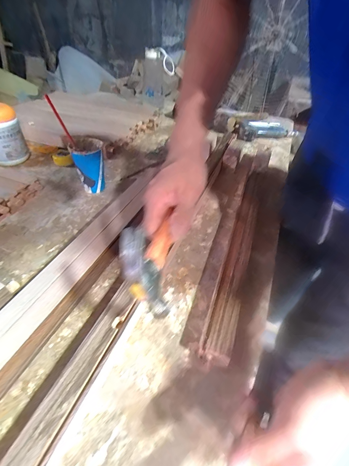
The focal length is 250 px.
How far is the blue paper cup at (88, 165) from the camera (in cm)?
65.1
